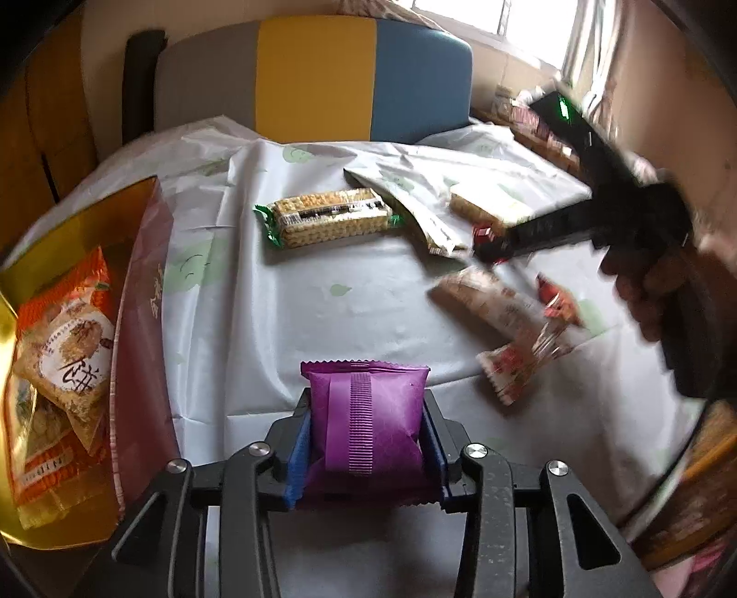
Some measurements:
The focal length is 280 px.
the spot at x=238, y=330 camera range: 14 cm
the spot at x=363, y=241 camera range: 21 cm
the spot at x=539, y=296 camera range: 20 cm
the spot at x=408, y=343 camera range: 16 cm
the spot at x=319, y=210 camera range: 20 cm
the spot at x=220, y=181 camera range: 25 cm
